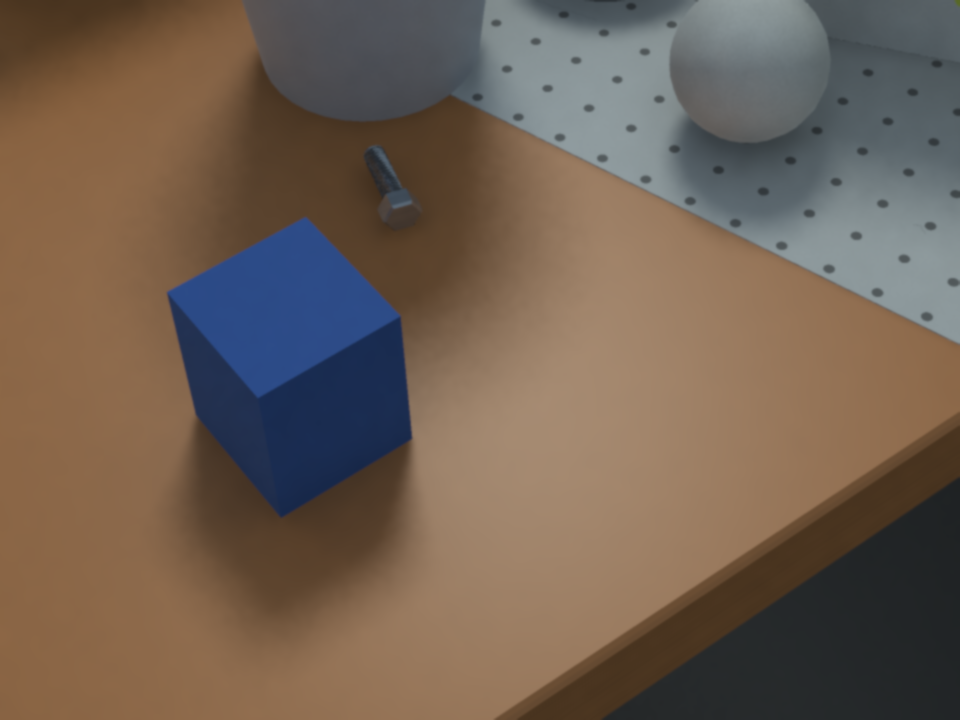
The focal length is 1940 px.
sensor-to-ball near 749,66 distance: 19.1 inches
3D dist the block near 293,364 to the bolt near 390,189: 3.8 inches
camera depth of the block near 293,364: 16.3 inches
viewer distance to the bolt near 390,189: 19.6 inches
